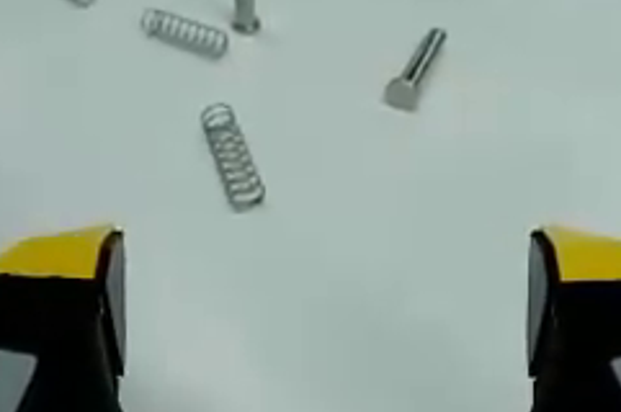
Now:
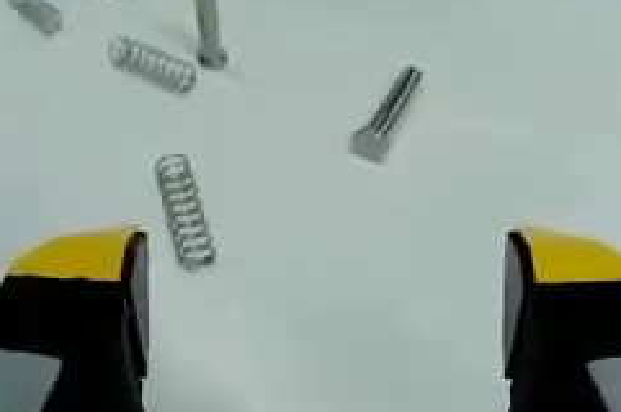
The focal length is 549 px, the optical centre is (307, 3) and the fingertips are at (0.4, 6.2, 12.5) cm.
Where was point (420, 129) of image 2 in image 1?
[447, 83]
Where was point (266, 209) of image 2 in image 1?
[308, 155]
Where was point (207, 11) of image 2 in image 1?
out of view
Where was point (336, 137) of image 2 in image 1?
[370, 89]
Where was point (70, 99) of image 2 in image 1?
[103, 69]
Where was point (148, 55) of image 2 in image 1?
[179, 24]
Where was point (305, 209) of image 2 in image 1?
[344, 154]
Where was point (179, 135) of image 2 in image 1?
[217, 95]
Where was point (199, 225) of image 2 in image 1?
[248, 168]
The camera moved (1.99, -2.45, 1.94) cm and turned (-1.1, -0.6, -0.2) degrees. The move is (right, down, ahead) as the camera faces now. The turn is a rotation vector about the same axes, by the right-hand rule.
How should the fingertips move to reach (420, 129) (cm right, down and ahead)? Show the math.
In image 1: (447, 83)
Lens distortion: small
Without the rotation = (447, 83) rotated by (1.1, 0.6, 0.2) degrees = (453, 73)
Disparity in y = 73 - 129 = -56 px
Pixels from centre = 73 - 3 = 70 px
Depth = (focal length · move down - pixels from centre · move ahead) / disparity = (549 · (-2.45) - 70 · 1.94) / (-56) = (-1345.05 - 135.8) / (-56) = -1480.85 / (-56) = 26.4 cm
Right of the camera ≈ 5.7 cm
Down from the camera ≈ 6.3 cm
Offset = (right, down, depth) - fingertips = (5.7, 6.3, 26.4) - (0.4, 6.2, 12.5) = (5.3, 0.1, 13.9) cm
Between the fingers? no
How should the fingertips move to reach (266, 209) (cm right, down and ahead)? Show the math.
In image 1: (308, 155)
Lens distortion: too large to triangulate
Depth ≈ 22.0 cm
Right of the camera ≈ -1.7 cm
Down from the camera ≈ 8.7 cm
Offset = (right, down, depth) - fingertips = (-1.7, 8.7, 22.0) - (0.4, 6.2, 12.5) = (-2.1, 2.5, 9.5) cm
Between the fingers? no
